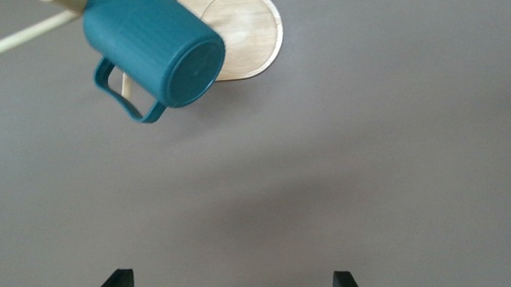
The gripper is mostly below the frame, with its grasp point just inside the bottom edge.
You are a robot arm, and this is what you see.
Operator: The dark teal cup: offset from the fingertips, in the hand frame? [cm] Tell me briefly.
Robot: Shift 7.5 centimetres left, 14.2 centimetres up and 10.8 centimetres forward.
